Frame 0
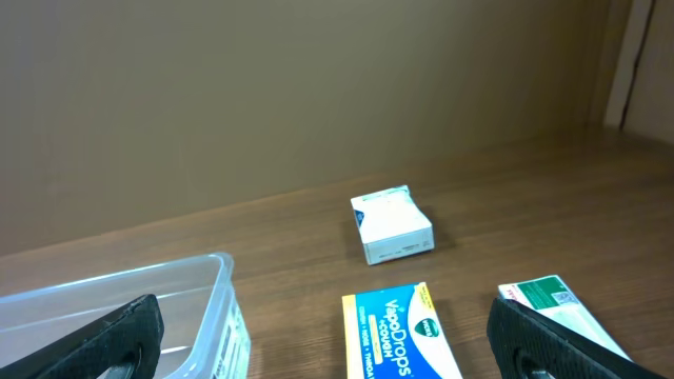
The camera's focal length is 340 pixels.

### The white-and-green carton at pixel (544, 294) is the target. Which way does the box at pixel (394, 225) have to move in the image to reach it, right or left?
right

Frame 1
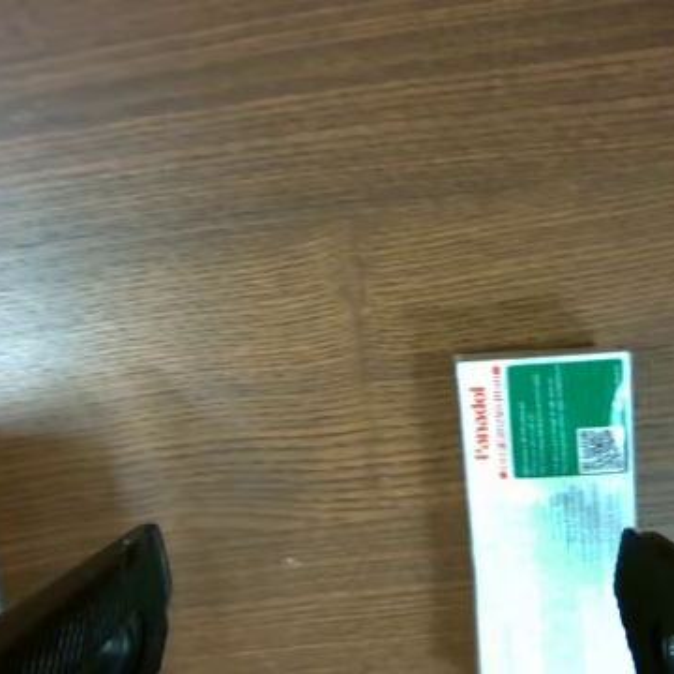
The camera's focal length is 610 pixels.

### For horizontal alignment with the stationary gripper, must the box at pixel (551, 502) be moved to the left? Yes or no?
yes

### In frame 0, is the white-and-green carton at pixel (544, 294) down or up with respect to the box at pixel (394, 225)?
down

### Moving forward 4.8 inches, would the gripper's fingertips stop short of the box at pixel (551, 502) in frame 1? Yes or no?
no

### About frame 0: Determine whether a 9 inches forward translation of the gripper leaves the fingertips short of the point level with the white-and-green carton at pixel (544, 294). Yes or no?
no

